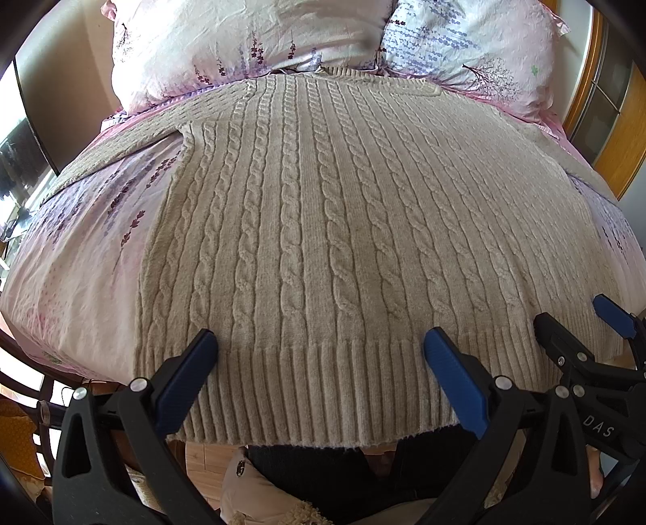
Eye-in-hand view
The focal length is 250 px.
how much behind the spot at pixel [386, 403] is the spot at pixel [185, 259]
0.040 metres

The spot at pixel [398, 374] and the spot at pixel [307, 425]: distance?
0.048 metres

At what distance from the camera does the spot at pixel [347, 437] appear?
0.090 metres

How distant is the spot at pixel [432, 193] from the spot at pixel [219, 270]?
0.158 metres

